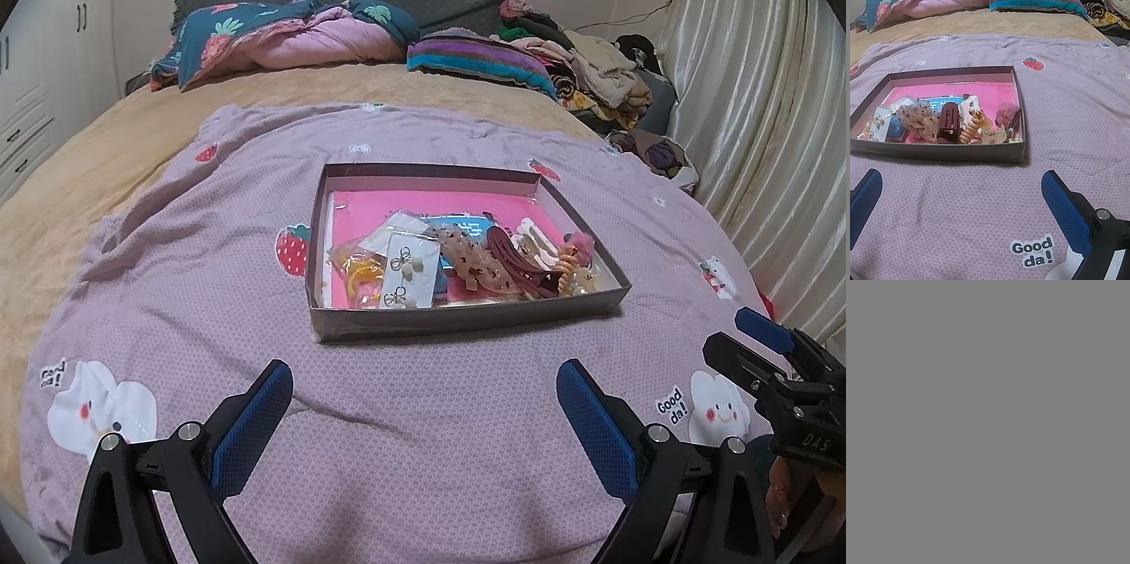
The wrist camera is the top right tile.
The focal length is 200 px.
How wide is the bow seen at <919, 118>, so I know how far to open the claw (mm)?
71 millimeters
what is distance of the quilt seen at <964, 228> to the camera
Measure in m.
0.201 meters
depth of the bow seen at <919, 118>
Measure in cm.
31.6 centimeters
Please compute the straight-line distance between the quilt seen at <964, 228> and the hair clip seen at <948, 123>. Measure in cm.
15.8 centimeters
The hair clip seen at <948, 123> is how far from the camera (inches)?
12.0 inches
